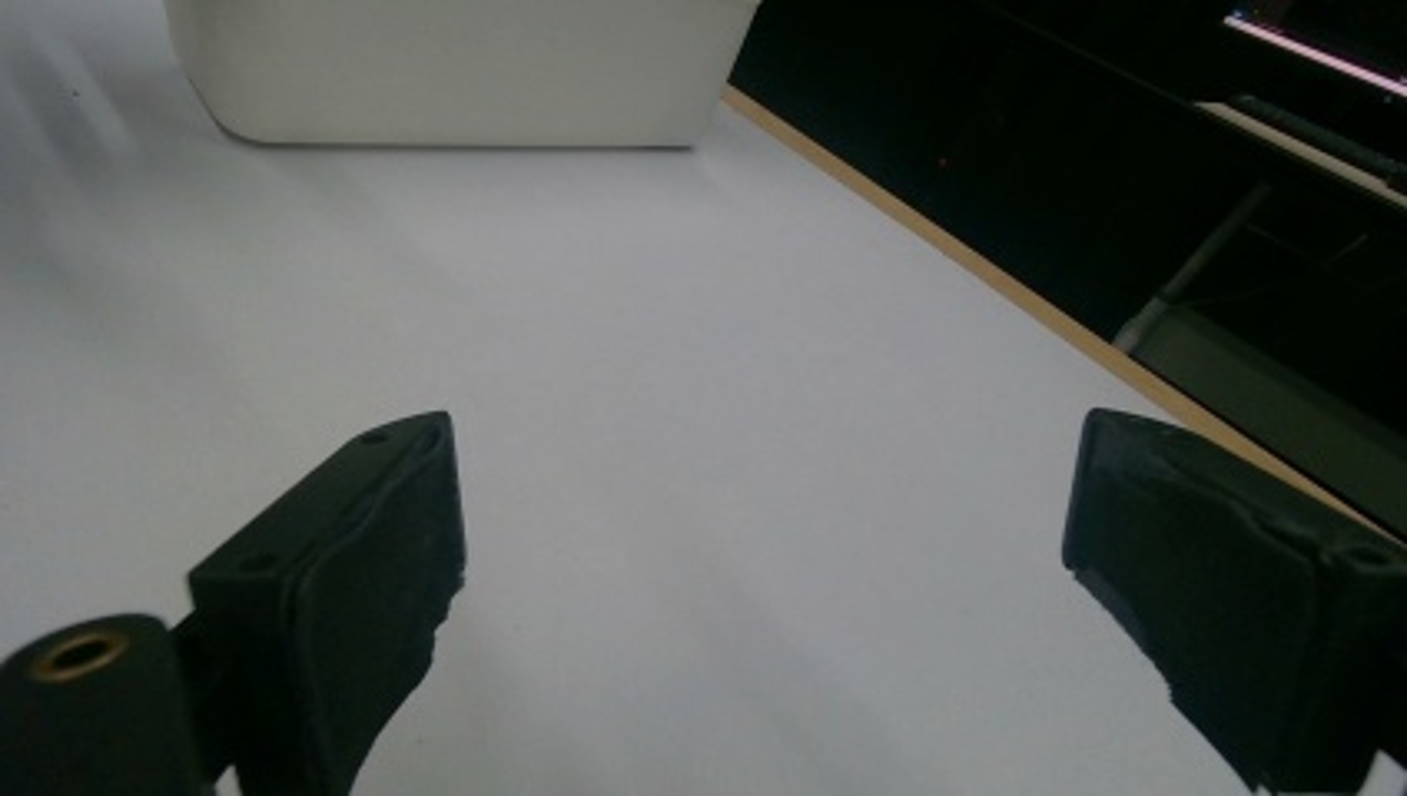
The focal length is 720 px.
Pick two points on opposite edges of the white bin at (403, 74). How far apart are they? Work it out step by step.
True span ≈ 25.7 cm
Opposite edges: (187, 72), (725, 72)
Span in pixels = 725 − 187 = 538 px
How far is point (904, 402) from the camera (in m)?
0.313
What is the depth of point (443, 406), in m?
0.222
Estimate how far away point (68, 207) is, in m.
0.232
